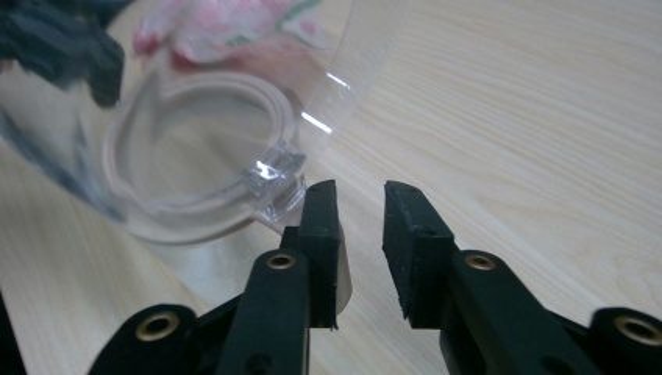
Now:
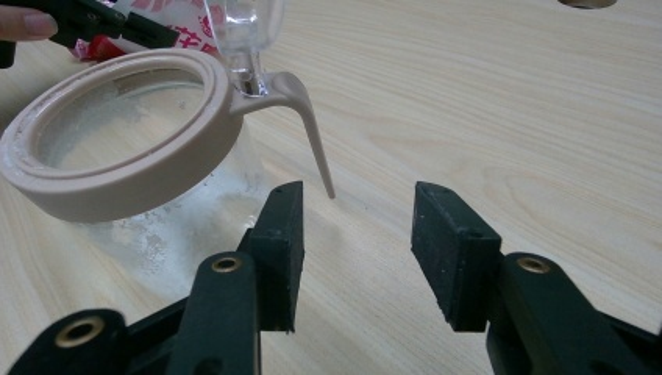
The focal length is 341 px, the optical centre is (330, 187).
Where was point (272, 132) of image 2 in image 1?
[367, 177]
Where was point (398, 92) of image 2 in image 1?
[502, 144]
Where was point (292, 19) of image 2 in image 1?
[371, 35]
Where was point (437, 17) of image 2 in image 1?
[534, 52]
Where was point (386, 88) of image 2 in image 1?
[487, 136]
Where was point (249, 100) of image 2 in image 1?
moved
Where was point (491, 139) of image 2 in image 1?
[614, 217]
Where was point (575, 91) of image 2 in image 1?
out of view
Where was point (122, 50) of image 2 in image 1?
[195, 58]
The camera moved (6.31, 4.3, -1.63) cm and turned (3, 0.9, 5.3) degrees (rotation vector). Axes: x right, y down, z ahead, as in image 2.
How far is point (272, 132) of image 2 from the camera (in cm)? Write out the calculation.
Match in image 1: (367, 177)
Lens distortion: small
Corrected for the turn = (367, 177) rotated by (-3, -0.9, -5.3) degrees = (361, 192)
Shift in x = 361 − 272 = 89 px
Pixels from centre = 361 − 330 = 31 px
Depth = (focal length × move right − pixels from centre × move ahead) ÷ shift = (341 × 6.31 − 31 × (-1.63)) ÷ 89 = (2151.71 − (-50.53)) ÷ 89 = 2202.24 ÷ 89 = 24.7 cm
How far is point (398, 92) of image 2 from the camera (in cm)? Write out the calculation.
Match in image 1: (502, 144)
Lens distortion: small
Corrected for the turn = (502, 144) rotated by (-3, -0.9, -5.3) degrees = (490, 147)
Shift in x = 490 − 398 = 92 px
Pixels from centre = 490 − 330 = 160 px
Depth = (focal length × move right − pixels from centre × move ahead) ÷ shift = (341 × 6.31 − 160 × (-1.63)) ÷ 92 = (2151.71 − (-260.8)) ÷ 92 = 2412.51 ÷ 92 = 26.2 cm
